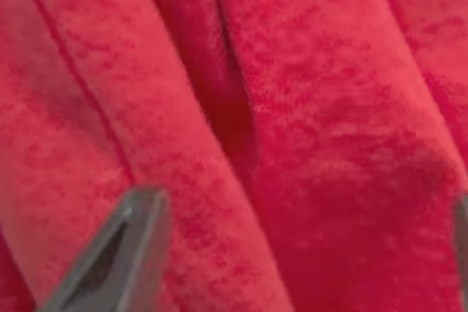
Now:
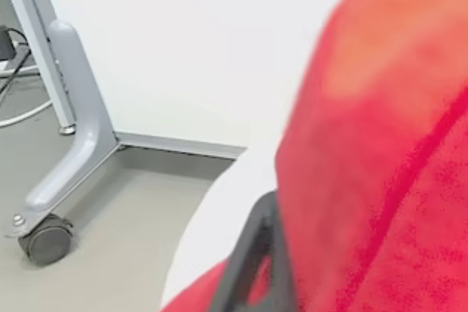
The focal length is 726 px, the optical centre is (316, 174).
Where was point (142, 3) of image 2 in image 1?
hidden
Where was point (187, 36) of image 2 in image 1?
hidden
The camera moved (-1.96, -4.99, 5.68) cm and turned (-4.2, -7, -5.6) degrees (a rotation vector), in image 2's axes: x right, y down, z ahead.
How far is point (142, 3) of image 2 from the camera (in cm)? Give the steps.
Same point in image 1: hidden, so can't triangulate
Depth: about 82.2 cm
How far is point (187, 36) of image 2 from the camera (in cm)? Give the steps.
Same point in image 1: hidden, so can't triangulate
Depth: about 82.6 cm
